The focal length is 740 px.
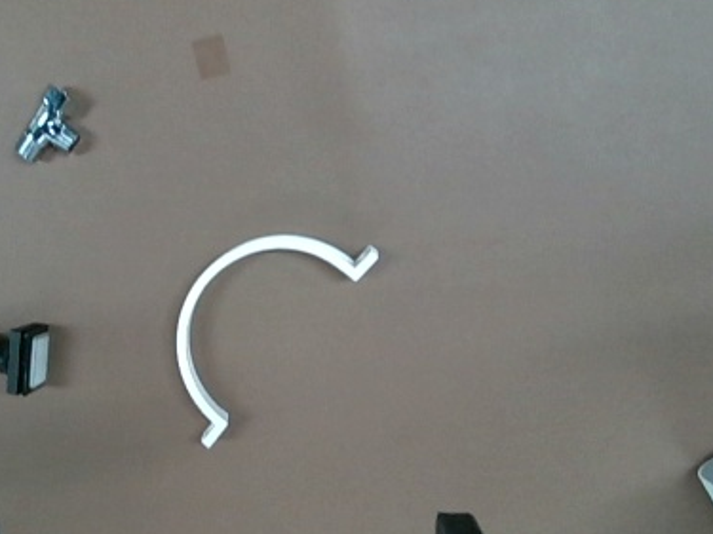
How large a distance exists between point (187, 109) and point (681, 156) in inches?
14.92

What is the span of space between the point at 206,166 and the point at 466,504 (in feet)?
1.115

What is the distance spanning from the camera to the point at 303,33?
547mm

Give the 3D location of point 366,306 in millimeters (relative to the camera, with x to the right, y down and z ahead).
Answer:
(6, 31, 578)

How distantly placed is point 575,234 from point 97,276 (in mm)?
370

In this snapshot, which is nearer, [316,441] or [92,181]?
[92,181]

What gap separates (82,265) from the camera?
54.9cm

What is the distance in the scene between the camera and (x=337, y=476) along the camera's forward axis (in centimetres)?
59.3

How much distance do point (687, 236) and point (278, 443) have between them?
1.171 feet

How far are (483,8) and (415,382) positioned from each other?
0.290 metres

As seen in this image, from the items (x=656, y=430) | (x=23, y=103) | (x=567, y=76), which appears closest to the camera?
(x=23, y=103)

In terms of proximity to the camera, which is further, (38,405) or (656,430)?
(656,430)

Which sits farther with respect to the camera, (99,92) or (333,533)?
(333,533)

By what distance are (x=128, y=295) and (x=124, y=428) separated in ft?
0.351

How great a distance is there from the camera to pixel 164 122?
54.3 cm

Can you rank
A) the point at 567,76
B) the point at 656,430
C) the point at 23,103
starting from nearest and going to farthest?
1. the point at 23,103
2. the point at 567,76
3. the point at 656,430

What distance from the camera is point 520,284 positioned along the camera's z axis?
23.24 inches

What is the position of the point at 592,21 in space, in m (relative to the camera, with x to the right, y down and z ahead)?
(0.175, -0.184, 0.571)

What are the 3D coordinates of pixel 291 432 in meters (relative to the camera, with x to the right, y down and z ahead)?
(-0.052, 0.131, 0.584)

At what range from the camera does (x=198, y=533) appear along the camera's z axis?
0.586 meters

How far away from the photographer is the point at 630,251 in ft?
1.960

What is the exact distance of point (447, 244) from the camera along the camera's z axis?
0.580m

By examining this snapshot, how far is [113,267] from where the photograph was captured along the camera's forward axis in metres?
0.552
